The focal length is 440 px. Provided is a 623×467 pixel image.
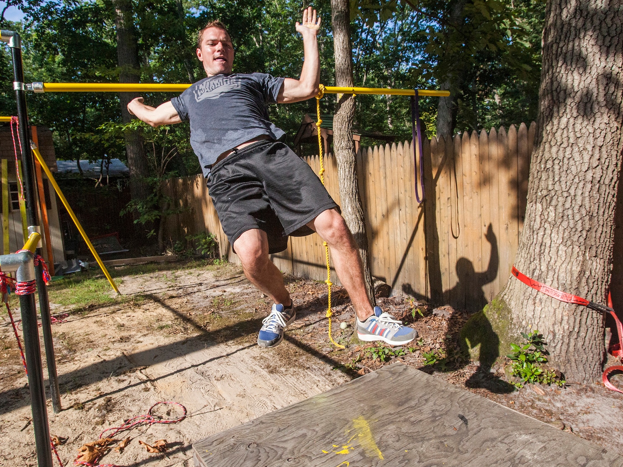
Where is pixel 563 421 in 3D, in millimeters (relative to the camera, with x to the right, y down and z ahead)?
(1407, 1050, 2486)

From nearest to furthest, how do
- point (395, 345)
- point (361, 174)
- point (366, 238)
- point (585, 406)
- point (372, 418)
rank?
point (372, 418) < point (395, 345) < point (585, 406) < point (366, 238) < point (361, 174)

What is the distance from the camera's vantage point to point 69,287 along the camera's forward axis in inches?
254

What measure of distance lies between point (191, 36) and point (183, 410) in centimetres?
1235

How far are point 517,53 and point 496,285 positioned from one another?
2964 millimetres

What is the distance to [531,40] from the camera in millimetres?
16916

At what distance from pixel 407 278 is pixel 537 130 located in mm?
2182

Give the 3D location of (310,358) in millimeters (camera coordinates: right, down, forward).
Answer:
(-11, 992, 3481)

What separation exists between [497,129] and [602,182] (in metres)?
1.52

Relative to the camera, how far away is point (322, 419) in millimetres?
1779

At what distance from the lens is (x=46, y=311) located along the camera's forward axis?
2.25 metres

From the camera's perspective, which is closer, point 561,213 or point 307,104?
point 561,213

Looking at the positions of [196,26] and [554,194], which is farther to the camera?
[196,26]

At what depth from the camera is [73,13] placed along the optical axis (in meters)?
14.7

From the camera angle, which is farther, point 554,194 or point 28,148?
point 554,194

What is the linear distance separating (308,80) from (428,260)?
266cm

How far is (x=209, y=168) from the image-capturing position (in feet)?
8.23

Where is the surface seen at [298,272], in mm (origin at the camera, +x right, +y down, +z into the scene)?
(-197, 577, 6478)

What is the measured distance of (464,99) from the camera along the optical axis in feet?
45.2

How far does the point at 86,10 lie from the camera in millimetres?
14705

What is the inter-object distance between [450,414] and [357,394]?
1.34ft

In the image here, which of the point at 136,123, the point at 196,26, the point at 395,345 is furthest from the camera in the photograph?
the point at 196,26

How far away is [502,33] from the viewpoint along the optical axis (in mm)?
5110
